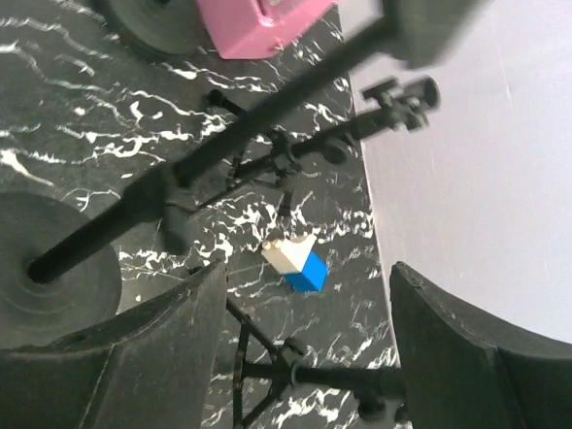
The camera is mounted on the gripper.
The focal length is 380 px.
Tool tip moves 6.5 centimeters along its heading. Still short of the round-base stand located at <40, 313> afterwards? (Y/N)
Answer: N
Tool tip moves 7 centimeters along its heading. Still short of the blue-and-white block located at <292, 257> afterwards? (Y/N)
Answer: Y
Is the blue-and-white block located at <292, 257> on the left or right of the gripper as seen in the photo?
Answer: Left
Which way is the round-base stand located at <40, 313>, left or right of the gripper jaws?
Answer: Left
